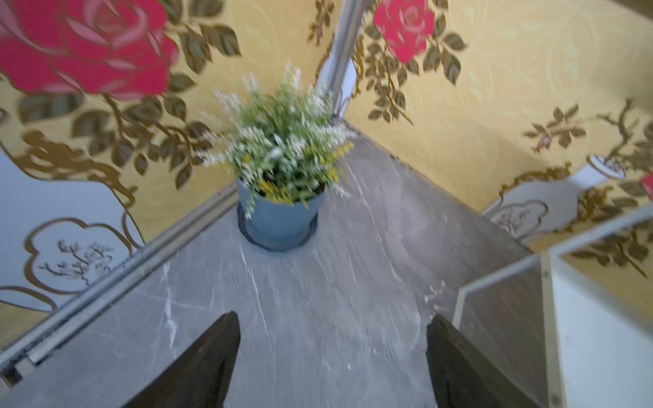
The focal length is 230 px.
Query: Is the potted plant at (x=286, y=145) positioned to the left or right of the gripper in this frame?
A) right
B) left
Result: B) left
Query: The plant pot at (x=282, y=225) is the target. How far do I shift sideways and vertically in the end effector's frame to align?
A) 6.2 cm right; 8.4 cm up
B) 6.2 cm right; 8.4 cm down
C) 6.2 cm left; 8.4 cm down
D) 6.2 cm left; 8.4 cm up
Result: C) 6.2 cm left; 8.4 cm down
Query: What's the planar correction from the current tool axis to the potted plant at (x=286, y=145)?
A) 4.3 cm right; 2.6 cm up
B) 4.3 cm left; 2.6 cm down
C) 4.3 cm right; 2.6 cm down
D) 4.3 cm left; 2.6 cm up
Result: D) 4.3 cm left; 2.6 cm up
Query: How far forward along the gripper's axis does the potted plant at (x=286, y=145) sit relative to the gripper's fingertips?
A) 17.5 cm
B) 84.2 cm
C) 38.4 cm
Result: A) 17.5 cm
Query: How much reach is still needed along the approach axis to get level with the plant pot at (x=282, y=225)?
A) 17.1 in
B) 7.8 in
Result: B) 7.8 in
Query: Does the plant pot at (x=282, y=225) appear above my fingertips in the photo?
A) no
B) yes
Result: B) yes
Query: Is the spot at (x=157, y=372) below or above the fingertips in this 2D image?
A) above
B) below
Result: B) below
